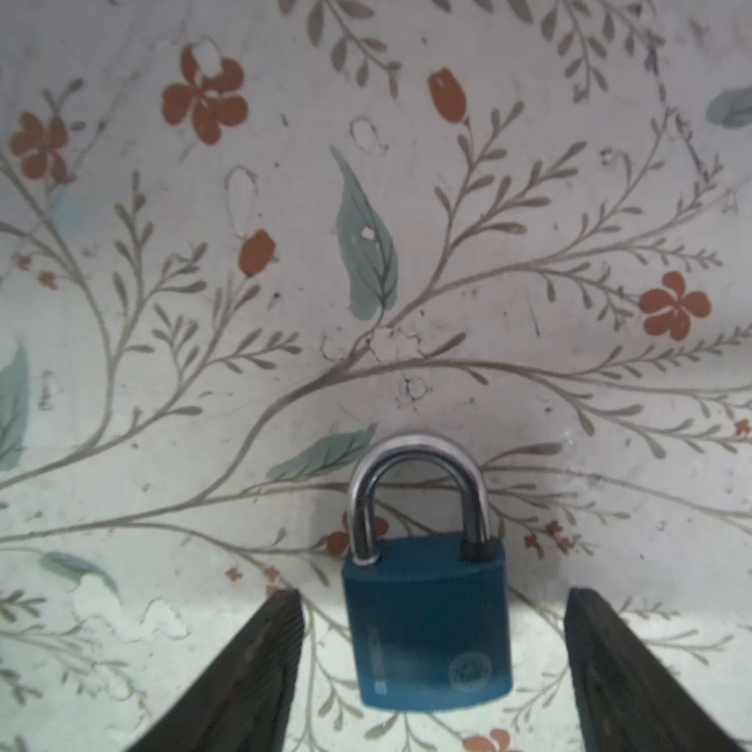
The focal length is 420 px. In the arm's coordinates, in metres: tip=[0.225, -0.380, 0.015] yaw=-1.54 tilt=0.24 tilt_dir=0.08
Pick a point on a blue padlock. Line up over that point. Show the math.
Blue padlock: pixel (427, 626)
Spot straight below the gripper: (430, 615)
Error right in the picture ≈ 0.000 m
Error up in the picture ≈ -0.002 m
Picture right, in the arm's axes = (cos(yaw), sin(yaw)) = (cos(-1.54), sin(-1.54)) = (0.031, -1.000)
Picture up, in the arm's axes = (-sin(yaw), cos(yaw)) = (1.000, 0.031)
Move = error right · picture right + error up · picture up = 0.000 · (0.031, -1.000) + (-0.002) · (1.000, 0.031) = (-0.002, 0.000) m
Target = tip + move = (0.225, -0.380) + (-0.002, 0.000) = (0.223, -0.380) m
Length of the move = √((-0.002)² + 0.000²) = 0.002 m
Lined up already (within 0.02 m)? 0.002 < 0.02, so yes
